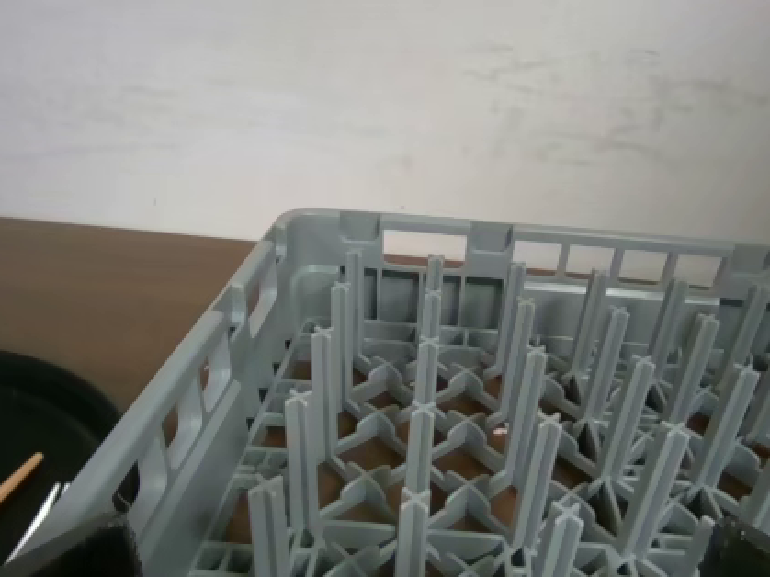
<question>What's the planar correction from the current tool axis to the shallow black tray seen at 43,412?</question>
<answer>235 millimetres left, then 129 millimetres down.</answer>
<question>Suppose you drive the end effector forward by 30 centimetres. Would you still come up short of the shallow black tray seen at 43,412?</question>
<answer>No.</answer>
